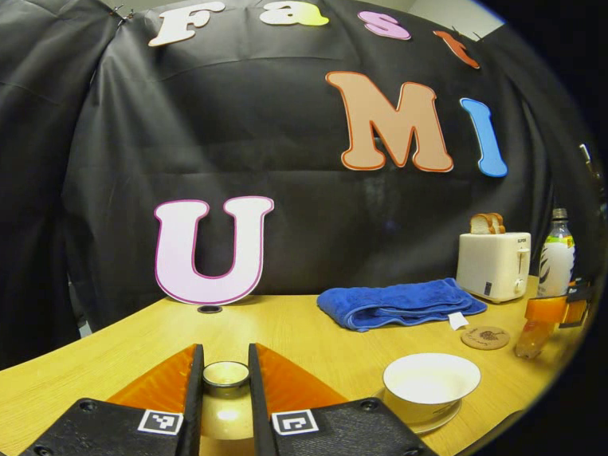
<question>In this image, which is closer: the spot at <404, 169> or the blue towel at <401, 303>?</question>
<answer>blue towel at <401, 303></answer>
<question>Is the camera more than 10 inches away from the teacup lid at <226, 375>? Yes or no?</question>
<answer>no</answer>
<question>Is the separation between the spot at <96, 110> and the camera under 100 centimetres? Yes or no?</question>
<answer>yes</answer>
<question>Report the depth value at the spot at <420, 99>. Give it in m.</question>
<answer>0.666</answer>
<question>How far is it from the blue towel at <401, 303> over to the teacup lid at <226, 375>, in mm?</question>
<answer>440</answer>
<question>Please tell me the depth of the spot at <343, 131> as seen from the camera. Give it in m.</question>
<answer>0.649</answer>
